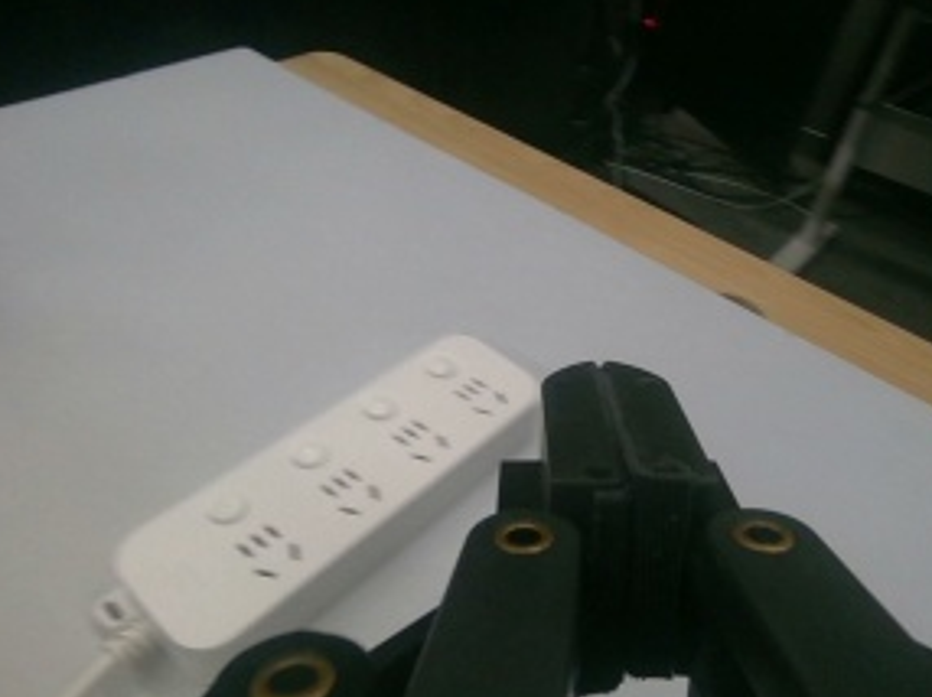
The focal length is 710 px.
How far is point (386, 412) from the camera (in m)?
0.35
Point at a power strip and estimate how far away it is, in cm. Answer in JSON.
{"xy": [236, 565], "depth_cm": 28.3}
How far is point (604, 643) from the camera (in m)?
0.08
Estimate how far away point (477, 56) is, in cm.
175.4
